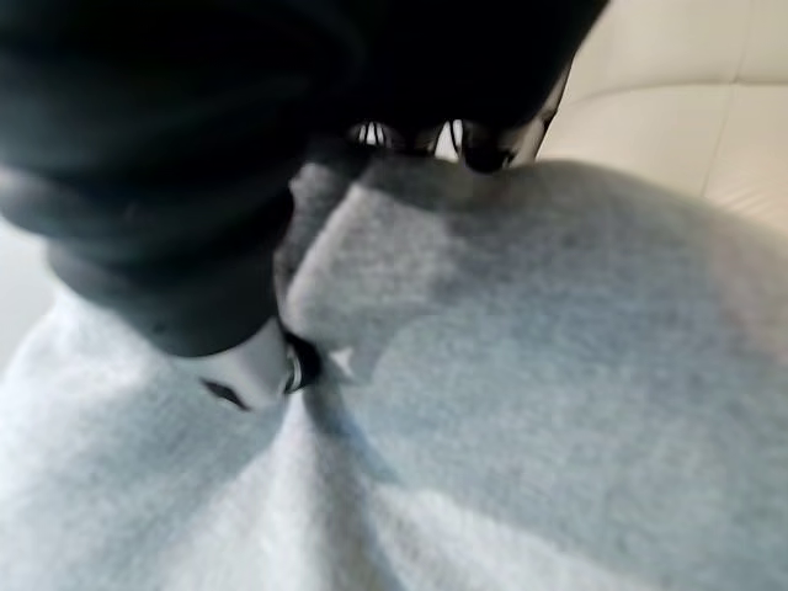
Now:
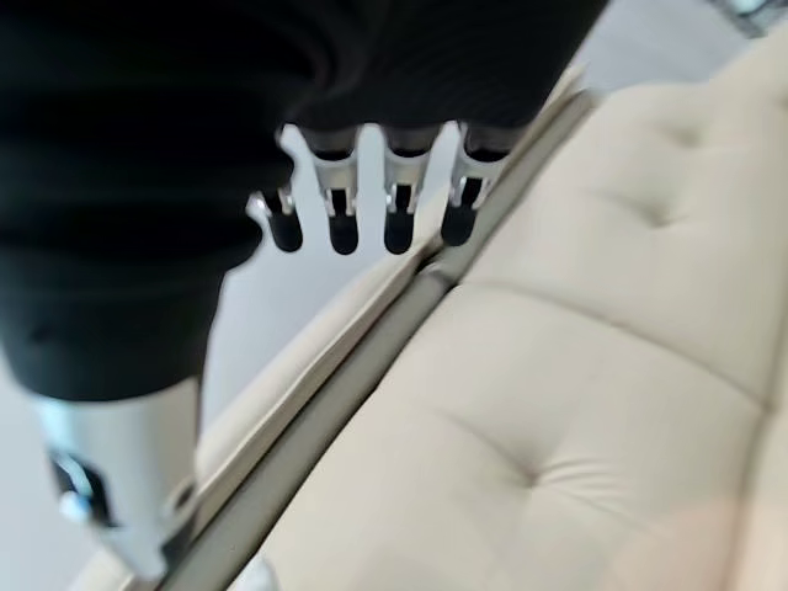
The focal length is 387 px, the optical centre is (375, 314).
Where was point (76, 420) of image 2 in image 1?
on the gripper
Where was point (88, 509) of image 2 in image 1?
on the gripper
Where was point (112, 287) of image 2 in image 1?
on the gripper
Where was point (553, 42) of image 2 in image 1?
on the gripper
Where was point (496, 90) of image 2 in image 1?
on the gripper
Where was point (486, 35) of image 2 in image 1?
on the gripper
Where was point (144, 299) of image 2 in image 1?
on the gripper
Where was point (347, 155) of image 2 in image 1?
on the gripper
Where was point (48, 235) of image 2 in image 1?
on the gripper
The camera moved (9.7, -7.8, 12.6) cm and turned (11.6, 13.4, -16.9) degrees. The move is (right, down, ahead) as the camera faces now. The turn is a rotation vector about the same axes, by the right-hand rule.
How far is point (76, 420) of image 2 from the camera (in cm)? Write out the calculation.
In image 1: it moves with the camera, so can't triangulate
Depth: about 6.7 cm
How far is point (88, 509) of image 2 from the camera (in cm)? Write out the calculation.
In image 1: it moves with the camera, so can't triangulate
Depth: about 8.0 cm
